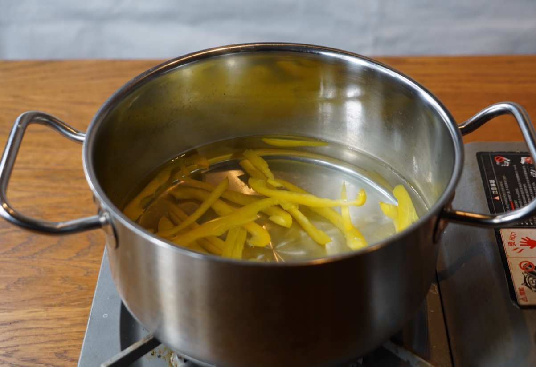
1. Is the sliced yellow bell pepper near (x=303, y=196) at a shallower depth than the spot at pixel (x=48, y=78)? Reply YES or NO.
YES
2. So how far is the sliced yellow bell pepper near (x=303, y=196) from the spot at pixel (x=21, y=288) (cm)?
Roughly 18.6 cm.
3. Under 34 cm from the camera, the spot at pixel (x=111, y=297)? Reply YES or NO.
NO
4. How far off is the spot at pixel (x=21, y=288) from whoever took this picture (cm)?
It's roughly 52.0 cm from the lens.
